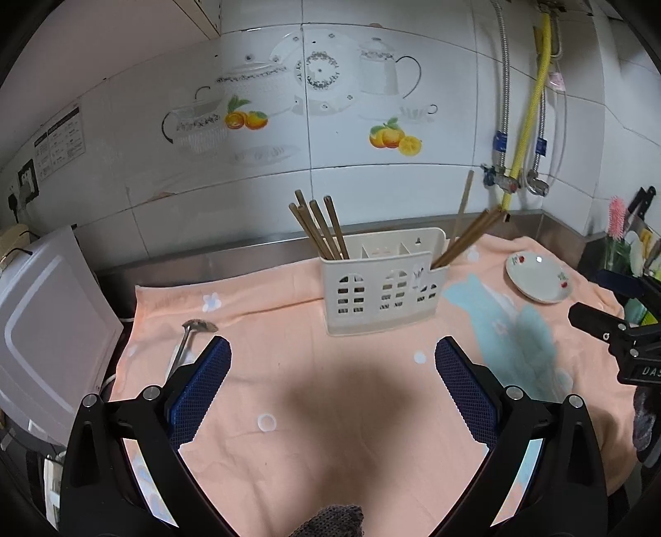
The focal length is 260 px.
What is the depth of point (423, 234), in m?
0.39
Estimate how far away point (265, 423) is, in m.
0.27
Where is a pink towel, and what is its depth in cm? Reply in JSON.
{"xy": [366, 422], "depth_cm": 27.2}
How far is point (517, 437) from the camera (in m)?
0.04
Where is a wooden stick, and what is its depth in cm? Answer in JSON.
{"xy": [317, 213], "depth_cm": 25.2}
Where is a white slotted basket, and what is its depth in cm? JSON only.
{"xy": [386, 286], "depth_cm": 34.7}
